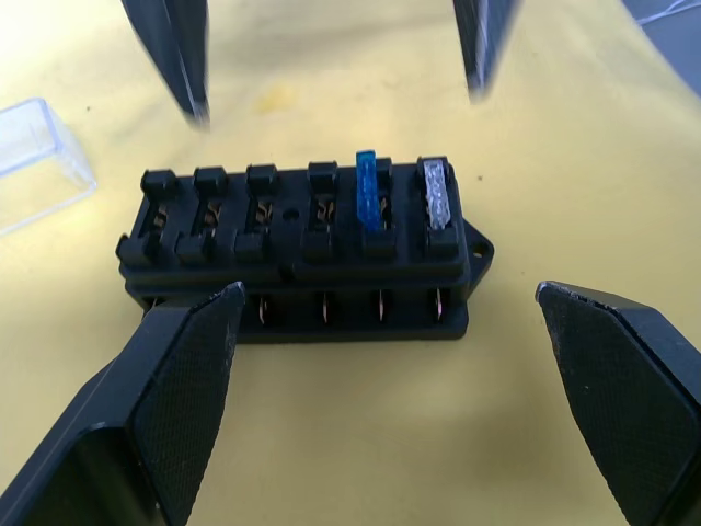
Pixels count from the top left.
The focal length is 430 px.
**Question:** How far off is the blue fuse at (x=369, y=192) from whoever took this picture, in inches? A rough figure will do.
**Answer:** 4

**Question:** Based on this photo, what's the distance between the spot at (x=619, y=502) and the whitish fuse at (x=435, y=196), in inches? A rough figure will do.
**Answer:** 3

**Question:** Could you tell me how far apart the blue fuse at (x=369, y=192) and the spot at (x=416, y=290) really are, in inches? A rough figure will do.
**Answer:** 1

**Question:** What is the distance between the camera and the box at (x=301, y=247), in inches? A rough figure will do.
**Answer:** 4

